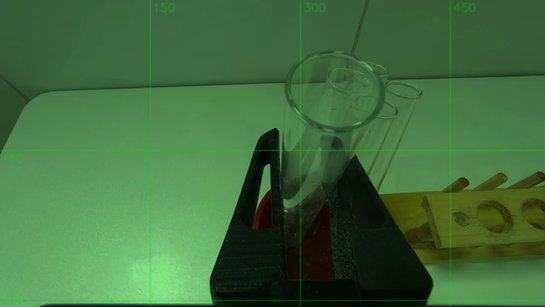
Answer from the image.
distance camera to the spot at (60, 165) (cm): 31
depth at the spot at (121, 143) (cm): 33
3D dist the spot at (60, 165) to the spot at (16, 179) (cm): 4
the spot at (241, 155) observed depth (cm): 32
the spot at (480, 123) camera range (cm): 33
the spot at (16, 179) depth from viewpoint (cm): 31
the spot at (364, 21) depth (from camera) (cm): 29
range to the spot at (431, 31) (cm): 31
